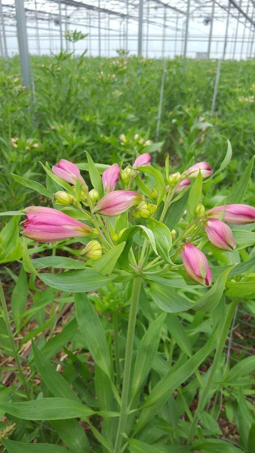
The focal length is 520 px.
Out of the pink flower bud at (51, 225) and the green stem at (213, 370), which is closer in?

The pink flower bud.

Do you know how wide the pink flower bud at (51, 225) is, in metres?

0.021 m.

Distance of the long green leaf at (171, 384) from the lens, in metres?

0.454 m.

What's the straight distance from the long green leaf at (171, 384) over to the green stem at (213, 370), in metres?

0.050 m.

